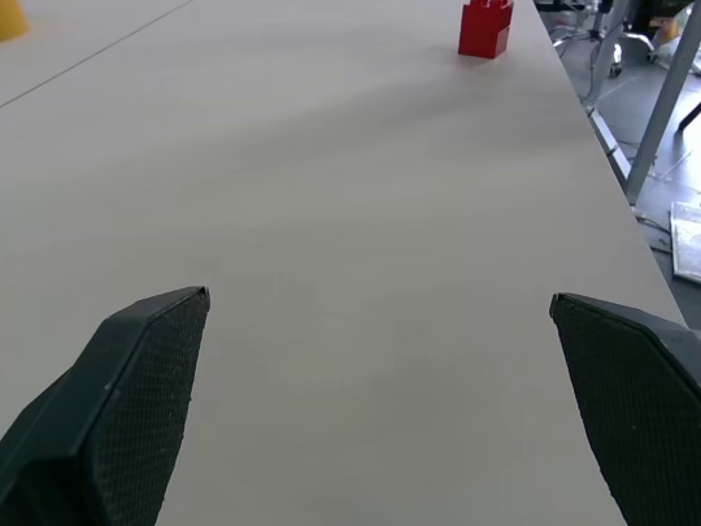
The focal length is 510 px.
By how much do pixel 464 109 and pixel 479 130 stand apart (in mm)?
34

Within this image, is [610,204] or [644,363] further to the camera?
[610,204]

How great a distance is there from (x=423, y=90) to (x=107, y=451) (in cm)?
34.7

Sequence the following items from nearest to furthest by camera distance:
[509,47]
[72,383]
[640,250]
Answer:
[72,383]
[640,250]
[509,47]

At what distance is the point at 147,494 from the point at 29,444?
2.0 centimetres

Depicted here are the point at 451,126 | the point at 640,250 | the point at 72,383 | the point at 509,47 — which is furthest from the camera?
the point at 509,47

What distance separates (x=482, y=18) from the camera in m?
0.406

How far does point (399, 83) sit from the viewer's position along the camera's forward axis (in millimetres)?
376

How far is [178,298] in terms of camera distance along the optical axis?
0.299 feet

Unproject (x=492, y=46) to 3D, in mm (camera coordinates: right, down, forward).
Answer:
(113, -172, 409)

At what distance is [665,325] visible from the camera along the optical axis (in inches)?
3.04

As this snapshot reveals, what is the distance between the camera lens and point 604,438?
3.29 inches

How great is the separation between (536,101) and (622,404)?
0.303 m

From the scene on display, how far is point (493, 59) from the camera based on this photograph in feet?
1.349

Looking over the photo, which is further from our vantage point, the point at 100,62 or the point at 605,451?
the point at 100,62

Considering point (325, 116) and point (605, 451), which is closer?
point (605, 451)

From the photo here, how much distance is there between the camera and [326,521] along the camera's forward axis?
0.100m

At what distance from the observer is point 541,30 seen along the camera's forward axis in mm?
473

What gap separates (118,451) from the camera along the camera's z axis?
0.062m

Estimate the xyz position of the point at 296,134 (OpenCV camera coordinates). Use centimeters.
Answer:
(-3.3, -7.8, 31.1)

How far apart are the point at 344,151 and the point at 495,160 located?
0.271 feet

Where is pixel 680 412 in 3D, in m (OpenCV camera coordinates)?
(0.043, 0.019, 0.065)
